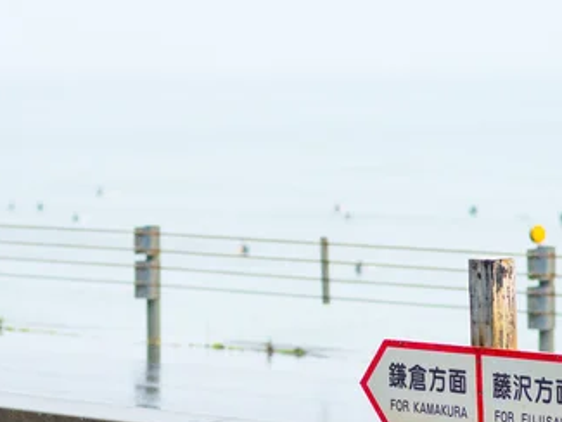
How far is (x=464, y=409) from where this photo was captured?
853 centimetres

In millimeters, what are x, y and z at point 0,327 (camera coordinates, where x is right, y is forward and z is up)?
(-3256, 41932, -1357)

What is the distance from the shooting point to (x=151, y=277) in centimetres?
3673

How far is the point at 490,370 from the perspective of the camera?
841cm

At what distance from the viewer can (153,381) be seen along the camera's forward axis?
106ft

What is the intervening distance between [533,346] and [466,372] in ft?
134

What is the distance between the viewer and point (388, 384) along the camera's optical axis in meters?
8.86

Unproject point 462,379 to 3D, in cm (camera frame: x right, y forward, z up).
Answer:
(43, 853, -40)

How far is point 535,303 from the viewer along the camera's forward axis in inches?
1314

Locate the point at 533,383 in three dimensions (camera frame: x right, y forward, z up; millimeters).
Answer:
(578, 8248, -394)

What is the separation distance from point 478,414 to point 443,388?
189 millimetres

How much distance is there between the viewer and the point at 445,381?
28.3ft

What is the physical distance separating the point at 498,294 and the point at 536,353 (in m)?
0.29

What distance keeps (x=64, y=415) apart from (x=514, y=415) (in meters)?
2.35

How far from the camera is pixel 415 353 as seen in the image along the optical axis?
343 inches

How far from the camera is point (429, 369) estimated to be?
868 centimetres

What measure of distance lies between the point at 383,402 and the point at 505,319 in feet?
1.67
